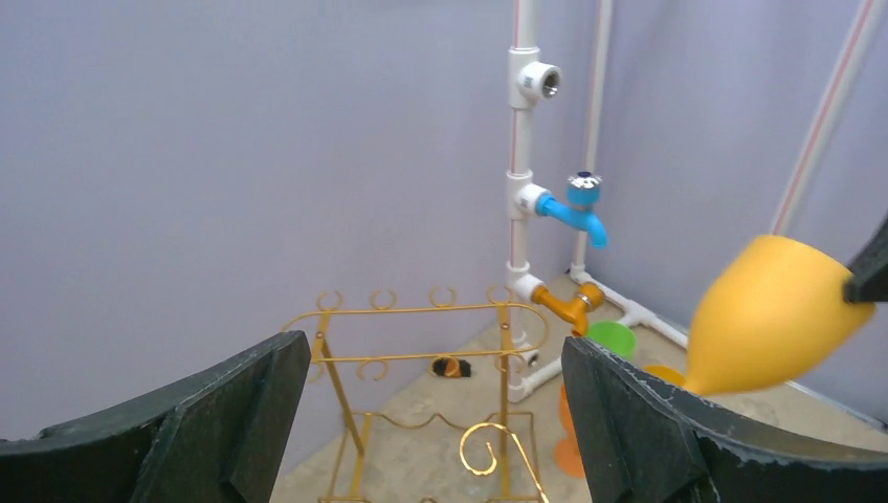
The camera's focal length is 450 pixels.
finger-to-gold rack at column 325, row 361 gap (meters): 0.444
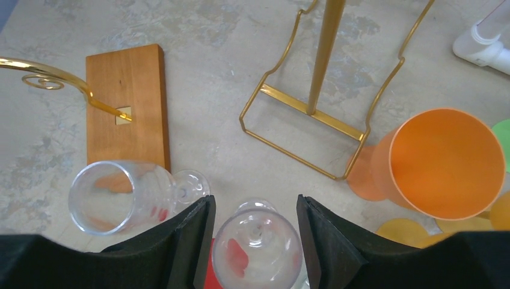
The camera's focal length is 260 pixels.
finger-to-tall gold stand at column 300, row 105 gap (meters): 0.207
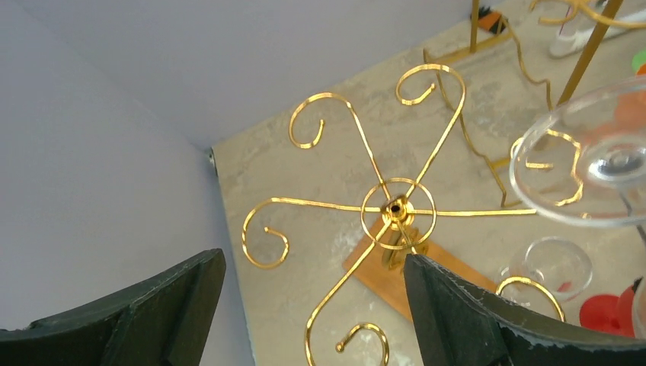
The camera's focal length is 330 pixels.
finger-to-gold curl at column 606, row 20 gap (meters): 0.320
